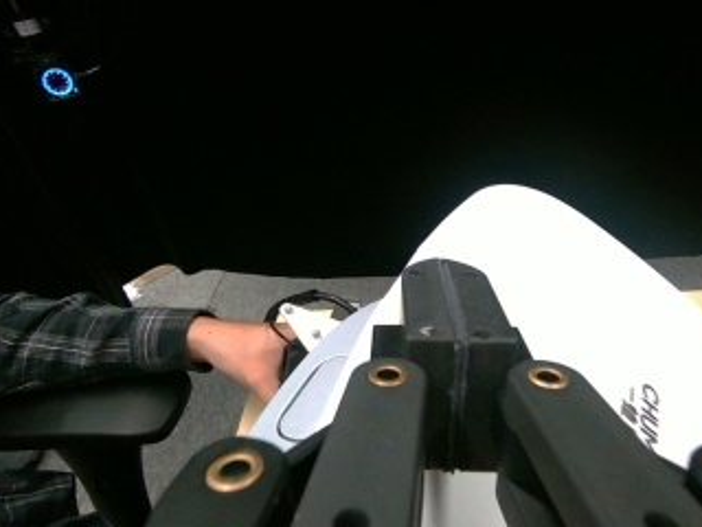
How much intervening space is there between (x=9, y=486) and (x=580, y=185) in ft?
4.071

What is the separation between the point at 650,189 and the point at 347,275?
2.857ft

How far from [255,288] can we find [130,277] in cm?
37.9

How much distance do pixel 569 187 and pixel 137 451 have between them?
111.7 cm

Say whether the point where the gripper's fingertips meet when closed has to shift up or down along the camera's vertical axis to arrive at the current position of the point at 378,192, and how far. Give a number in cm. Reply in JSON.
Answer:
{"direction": "up", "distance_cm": 19.6}

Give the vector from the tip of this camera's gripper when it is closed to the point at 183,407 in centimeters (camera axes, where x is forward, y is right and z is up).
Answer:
(37.6, -18.4, -13.5)

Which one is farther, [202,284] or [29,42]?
[202,284]

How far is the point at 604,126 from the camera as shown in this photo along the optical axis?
1.092m

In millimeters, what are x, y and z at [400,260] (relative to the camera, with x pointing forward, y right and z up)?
(1392, 147, 10)

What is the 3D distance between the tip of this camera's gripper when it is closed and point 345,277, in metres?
1.344

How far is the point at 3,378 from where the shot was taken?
18.65 inches

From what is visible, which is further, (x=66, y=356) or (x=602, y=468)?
(x=66, y=356)

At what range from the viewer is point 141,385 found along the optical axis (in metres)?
0.487

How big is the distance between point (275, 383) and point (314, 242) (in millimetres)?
965

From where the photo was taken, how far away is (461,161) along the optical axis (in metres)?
1.181

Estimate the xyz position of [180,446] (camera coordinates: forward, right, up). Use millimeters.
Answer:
(1252, -432, -469)

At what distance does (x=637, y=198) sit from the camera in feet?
3.977

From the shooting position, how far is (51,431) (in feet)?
1.499

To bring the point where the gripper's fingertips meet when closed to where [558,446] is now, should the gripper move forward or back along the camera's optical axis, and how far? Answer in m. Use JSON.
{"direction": "back", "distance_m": 0.055}

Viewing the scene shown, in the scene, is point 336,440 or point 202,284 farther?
point 202,284

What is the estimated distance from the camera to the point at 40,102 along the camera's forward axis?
1157 millimetres

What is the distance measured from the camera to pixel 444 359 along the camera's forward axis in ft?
0.264

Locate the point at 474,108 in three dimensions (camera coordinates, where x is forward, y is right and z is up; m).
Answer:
(1.092, 0.291, 0.362)

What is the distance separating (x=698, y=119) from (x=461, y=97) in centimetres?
57.6

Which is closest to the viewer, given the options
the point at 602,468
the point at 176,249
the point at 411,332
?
the point at 602,468

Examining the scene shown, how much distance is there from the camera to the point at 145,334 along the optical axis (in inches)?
18.28

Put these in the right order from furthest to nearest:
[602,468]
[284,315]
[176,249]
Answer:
[176,249]
[284,315]
[602,468]
